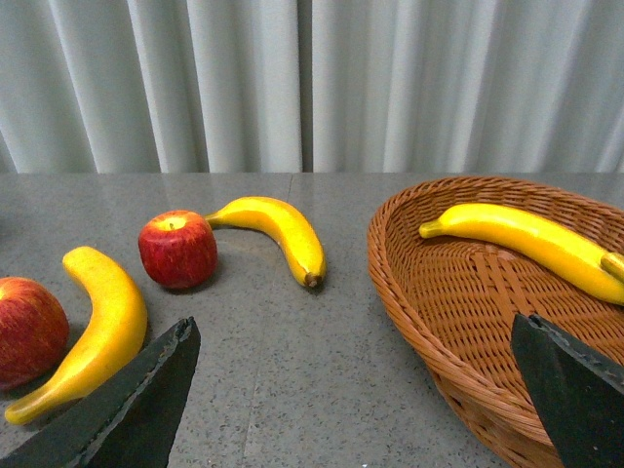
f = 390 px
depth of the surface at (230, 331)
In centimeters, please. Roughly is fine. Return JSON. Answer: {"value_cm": 32}
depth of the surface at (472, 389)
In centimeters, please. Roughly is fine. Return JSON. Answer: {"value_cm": 19}
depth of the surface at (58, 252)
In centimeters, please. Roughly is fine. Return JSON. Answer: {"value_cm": 43}
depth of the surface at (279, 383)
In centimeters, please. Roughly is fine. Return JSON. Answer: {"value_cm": 27}
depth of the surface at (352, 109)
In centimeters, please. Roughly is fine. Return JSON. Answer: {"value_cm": 62}
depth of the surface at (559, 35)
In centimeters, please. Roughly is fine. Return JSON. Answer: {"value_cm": 56}
